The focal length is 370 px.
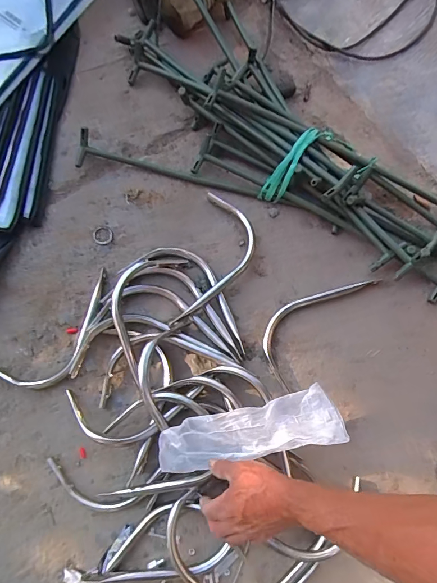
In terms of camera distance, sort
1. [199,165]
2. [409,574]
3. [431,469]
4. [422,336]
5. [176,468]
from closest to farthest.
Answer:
[409,574] → [176,468] → [431,469] → [422,336] → [199,165]

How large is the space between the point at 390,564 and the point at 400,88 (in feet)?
2.537

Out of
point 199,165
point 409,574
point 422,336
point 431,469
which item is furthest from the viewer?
point 199,165

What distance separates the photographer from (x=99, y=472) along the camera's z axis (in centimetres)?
55.2

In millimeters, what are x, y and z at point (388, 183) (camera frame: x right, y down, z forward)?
(303, -187, 698)

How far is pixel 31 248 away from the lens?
0.664 metres

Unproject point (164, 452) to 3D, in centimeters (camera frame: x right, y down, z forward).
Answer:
(-7.9, 23.8, 51.0)

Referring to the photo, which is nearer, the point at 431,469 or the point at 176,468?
the point at 176,468

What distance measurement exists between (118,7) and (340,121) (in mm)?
536

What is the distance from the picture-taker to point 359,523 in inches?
12.10

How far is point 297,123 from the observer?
69.5 centimetres

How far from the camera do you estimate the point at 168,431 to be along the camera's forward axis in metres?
0.501

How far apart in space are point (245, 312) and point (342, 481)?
1.024 ft

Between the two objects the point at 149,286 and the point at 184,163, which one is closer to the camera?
the point at 149,286

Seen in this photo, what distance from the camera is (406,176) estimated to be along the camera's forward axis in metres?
0.717

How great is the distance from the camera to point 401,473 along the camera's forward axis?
0.568 metres

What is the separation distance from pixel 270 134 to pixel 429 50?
33.1cm

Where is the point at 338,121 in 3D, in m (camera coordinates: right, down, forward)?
(0.228, -0.319, 0.755)

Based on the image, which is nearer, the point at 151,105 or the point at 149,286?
the point at 149,286

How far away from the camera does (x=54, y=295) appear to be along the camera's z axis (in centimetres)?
64.1

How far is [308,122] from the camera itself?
2.501 feet

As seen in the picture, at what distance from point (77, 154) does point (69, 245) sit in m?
0.182

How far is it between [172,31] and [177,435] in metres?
0.793
